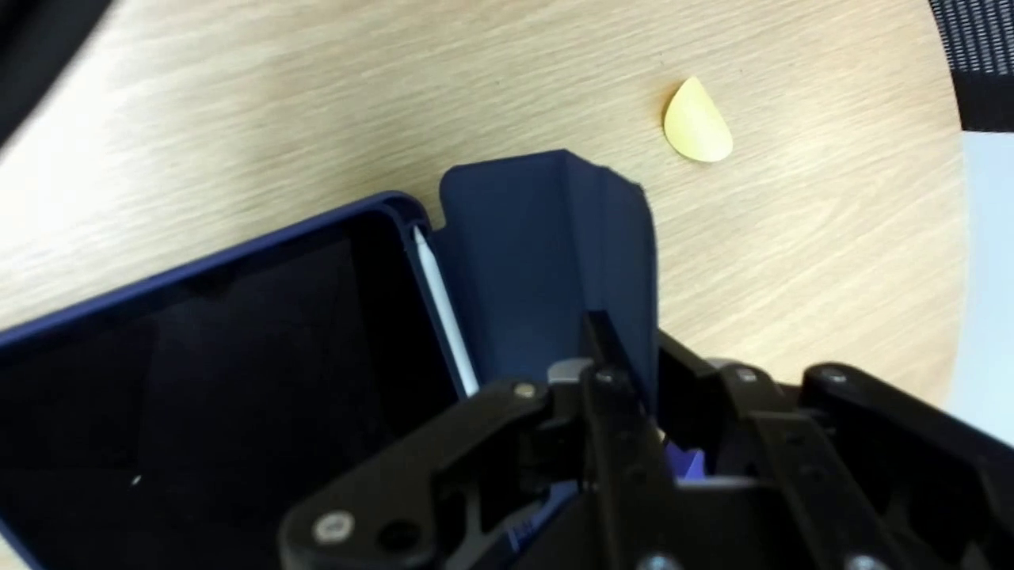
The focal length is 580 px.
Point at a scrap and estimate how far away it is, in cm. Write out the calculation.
Position in the image: (697, 124)
Endpoints: (667, 143), (719, 110)
Apparent size = √((719 - 667)² + (143 - 110)²) = 62 px
True size ≈ 3.7 cm
Depth = focal length × true size / apparent size = 580 × 3.7 / 62 = 34.6 cm
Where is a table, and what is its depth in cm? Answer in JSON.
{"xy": [316, 102], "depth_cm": 24.2}
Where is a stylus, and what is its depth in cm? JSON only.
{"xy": [445, 309], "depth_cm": 28.7}
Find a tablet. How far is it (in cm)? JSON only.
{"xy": [198, 412], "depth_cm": 25.2}
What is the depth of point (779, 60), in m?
0.354
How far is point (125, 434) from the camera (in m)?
0.241
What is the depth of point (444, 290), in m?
0.285
